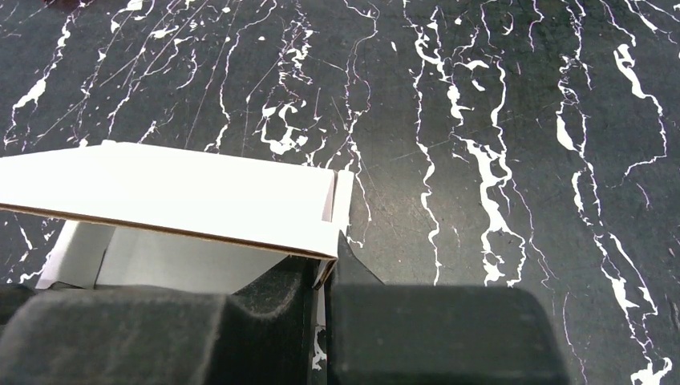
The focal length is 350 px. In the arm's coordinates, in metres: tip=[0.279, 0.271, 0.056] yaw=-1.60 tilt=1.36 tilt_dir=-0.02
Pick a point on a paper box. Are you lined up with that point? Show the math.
Paper box: pixel (188, 218)
Where the gripper would land if lowered straight down: (330, 266)
Error right in the image ≈ -0.034 m
Error up in the image ≈ -0.013 m (measured parallel to the ground, though from here the point appears above the landing spot)
Image right, in the arm's axes = (cos(yaw), sin(yaw)) = (cos(-1.60), sin(-1.60)) = (-0.029, -1.000)
Image up, in the arm's axes = (-sin(yaw), cos(yaw)) = (1.000, -0.029)
Move = error right * image right + error up * image up = -0.034 * (-0.029, -1.000) + (-0.013) * (1.000, -0.029) = (-0.012, 0.034) m
Goal = tip + move = (0.279, 0.271) + (-0.012, 0.034) = (0.267, 0.305) m
Length of the move = sqrt((-0.012)^2 + 0.034^2) = 0.036 m
Lined up (within 0.02 m)? 0.036 >= 0.02, so no
